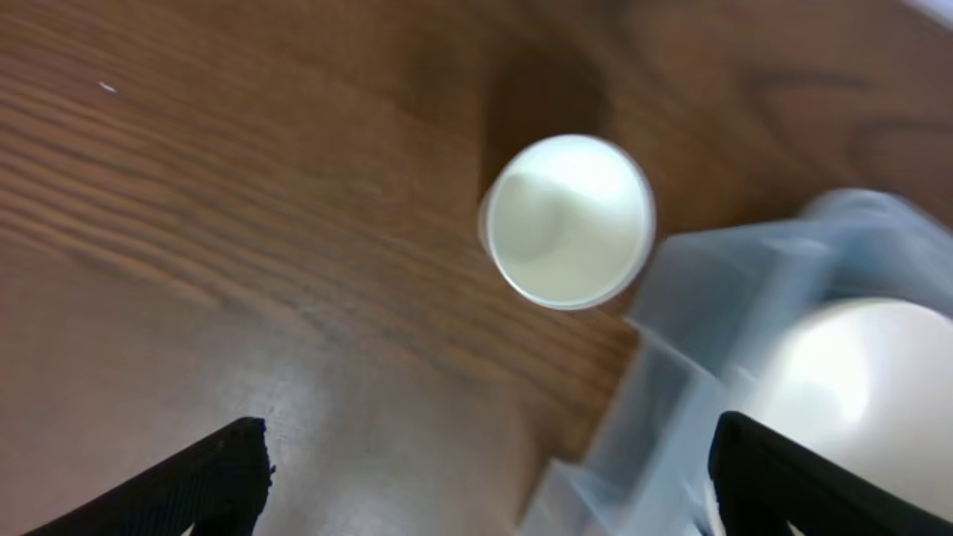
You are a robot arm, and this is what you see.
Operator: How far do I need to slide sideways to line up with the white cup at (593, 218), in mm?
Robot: 58 mm to the right.
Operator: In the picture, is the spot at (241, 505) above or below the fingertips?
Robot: The spot at (241, 505) appears below the fingertips in the picture.
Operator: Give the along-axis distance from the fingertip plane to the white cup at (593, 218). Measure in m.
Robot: The white cup at (593, 218) is 0.161 m ahead.
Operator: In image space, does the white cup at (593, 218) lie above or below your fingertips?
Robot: The white cup at (593, 218) appears above the fingertips in the picture.
